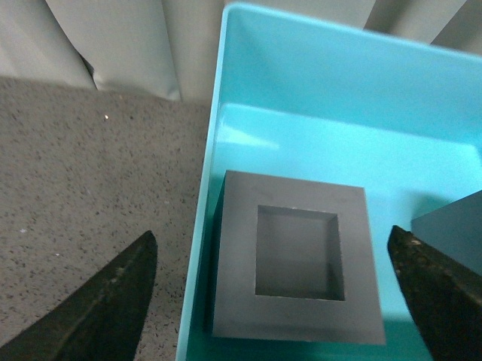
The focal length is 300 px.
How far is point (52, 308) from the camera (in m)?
0.204
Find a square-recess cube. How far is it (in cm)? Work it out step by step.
Pixel: (297, 278)
Edges: (297, 340), (304, 180)
Size in pixels = √((304 − 297)² + (340 − 180)²) = 160 px
Real size ≈ 8.8 cm
Depth = focal length × real size / size in pixels = 300 × 8.8 / 160 = 16.5 cm
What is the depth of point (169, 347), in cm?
20.7
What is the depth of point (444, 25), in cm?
22.6
